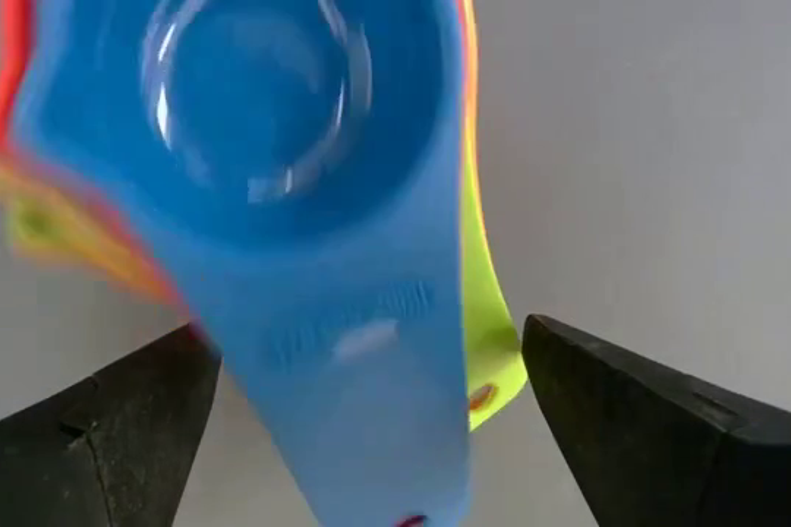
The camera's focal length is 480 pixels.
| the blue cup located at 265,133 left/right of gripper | left |
